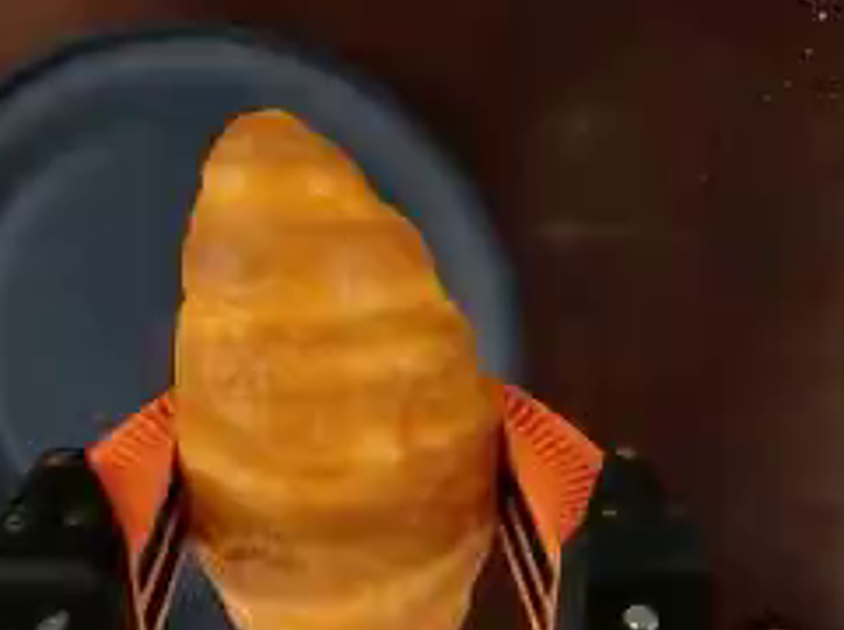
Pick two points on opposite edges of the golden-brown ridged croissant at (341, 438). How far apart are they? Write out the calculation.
Actual span ≈ 6.3 cm
Edge pixels: (178, 430), (496, 447)
Span in the image = sqrt((496 - 178)^2 + (447 - 430)^2) = 318 px
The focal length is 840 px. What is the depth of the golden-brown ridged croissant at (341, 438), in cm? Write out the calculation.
Depth = focal length * actual span / span in the image = 840 * 6.3 / 318 = 16.6 cm
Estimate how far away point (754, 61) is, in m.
0.301
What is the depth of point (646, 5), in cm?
30.1
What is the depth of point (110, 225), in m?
0.333
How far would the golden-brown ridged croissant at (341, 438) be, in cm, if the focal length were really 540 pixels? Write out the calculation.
Depth = focal length * actual span / span in the image = 540 * 6.3 / 318 = 10.7 cm
